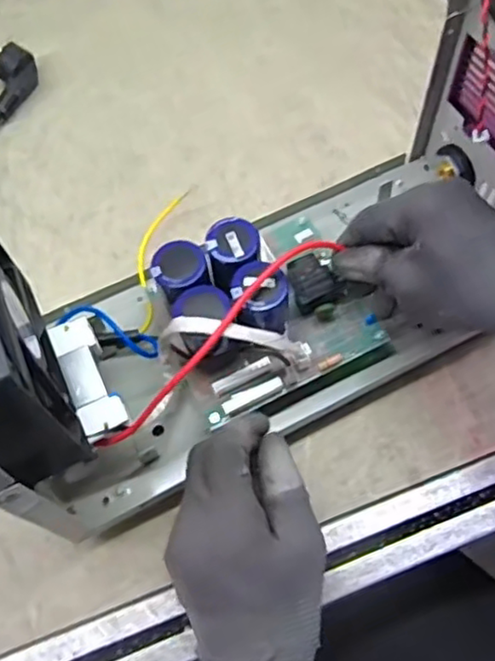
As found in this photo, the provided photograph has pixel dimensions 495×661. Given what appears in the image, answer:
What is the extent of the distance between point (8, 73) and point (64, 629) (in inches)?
17.53

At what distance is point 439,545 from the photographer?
40.3 cm

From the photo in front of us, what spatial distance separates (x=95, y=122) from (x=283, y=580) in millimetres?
405

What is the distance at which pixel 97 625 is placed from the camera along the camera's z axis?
15.70 inches

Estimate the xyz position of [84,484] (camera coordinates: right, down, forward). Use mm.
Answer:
(-102, 95, 417)

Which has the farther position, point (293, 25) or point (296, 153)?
point (293, 25)

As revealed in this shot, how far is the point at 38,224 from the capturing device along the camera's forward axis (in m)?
0.51

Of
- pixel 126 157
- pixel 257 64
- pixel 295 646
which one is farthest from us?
pixel 257 64

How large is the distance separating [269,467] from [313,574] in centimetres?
5.8

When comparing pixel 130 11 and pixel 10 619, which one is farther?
pixel 130 11

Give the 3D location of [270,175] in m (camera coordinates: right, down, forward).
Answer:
(0.019, -0.131, 0.527)

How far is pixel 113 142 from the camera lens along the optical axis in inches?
21.23

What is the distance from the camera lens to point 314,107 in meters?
0.56

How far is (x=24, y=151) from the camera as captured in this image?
547 millimetres

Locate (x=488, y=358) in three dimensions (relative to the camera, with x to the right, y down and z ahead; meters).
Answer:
(0.168, 0.018, 0.450)

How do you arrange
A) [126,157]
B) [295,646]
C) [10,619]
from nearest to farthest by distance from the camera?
[295,646] → [10,619] → [126,157]

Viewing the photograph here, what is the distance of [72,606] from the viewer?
40.7 cm

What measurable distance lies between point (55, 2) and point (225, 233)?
15.84 inches

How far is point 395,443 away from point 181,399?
144 millimetres

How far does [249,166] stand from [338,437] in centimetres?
23.7

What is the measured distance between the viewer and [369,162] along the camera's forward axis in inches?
20.67

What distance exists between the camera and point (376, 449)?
16.91 inches
